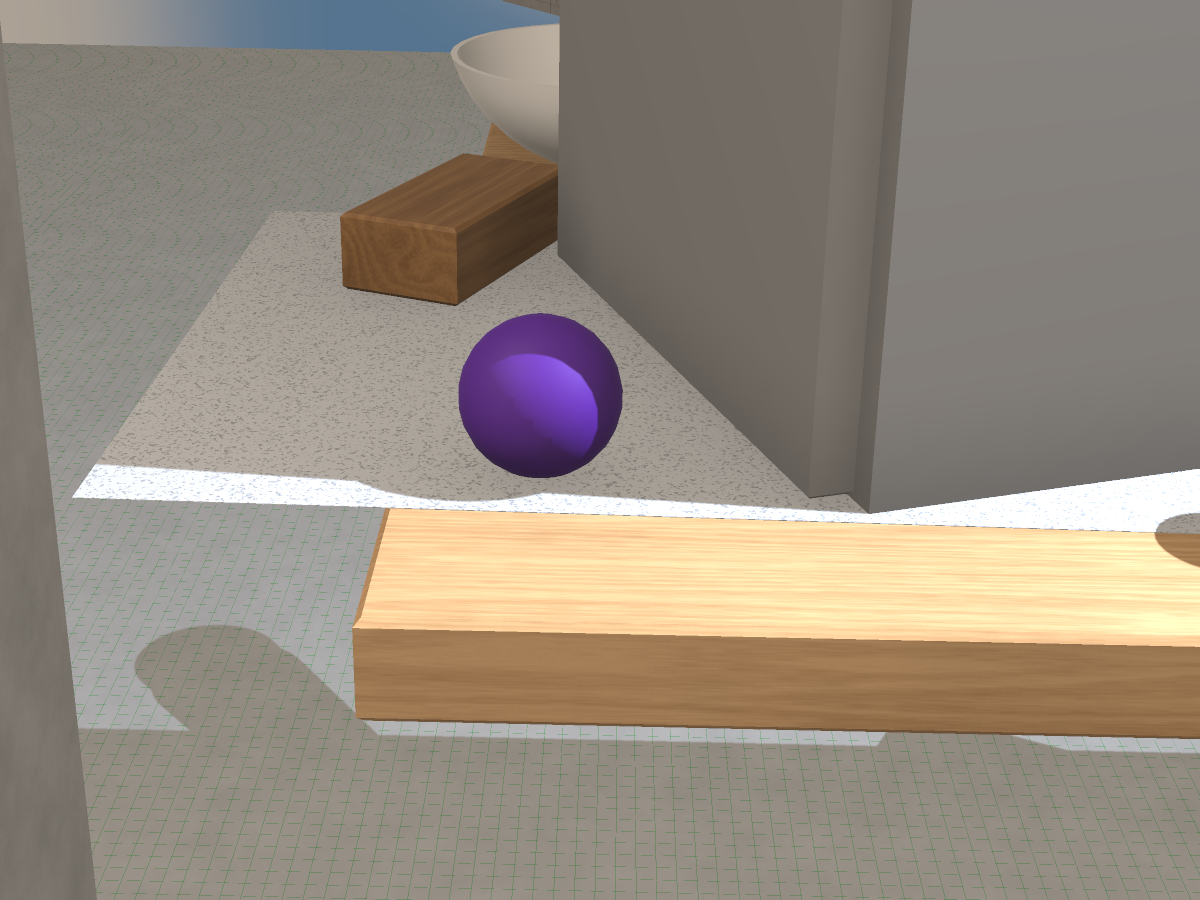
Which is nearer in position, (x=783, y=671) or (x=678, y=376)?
(x=783, y=671)

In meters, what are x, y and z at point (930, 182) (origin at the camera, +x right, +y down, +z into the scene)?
(0.086, -0.070, 0.482)

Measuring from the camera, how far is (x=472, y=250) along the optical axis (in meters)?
0.672

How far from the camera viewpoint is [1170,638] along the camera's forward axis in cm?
45.6

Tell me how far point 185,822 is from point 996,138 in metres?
1.450

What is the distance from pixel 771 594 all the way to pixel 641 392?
14.0 cm

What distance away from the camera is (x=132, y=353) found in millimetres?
2920

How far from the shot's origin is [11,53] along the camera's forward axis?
4.970m

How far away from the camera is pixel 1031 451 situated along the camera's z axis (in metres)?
0.527

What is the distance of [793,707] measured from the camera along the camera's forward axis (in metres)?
0.464

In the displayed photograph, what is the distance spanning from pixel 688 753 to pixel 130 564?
77.5 cm

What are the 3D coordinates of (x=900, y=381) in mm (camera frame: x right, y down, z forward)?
(82, -19, 503)

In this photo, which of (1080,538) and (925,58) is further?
(1080,538)

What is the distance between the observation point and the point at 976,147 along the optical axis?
0.482 metres

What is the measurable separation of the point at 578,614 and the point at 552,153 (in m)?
0.412

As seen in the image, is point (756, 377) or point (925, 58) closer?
point (925, 58)

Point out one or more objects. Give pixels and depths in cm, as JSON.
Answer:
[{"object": "block", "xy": [450, 229], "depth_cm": 65.9}]

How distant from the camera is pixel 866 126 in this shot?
1.574 ft
